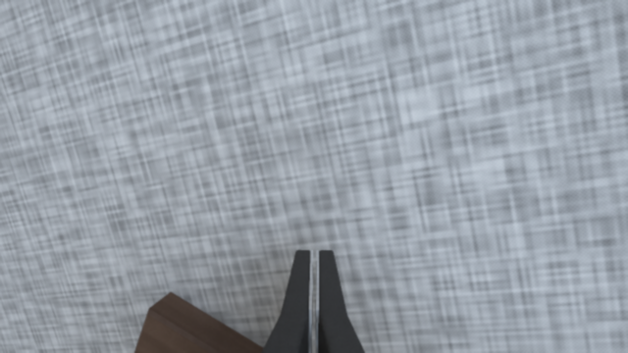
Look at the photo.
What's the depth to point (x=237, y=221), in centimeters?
15.6 centimeters
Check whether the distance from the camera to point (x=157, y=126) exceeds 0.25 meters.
no
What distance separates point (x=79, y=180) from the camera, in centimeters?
17.4 centimeters
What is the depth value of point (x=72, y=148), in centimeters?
17.2 centimeters
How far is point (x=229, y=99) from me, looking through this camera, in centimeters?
14.7 centimeters
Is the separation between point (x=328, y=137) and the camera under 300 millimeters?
yes
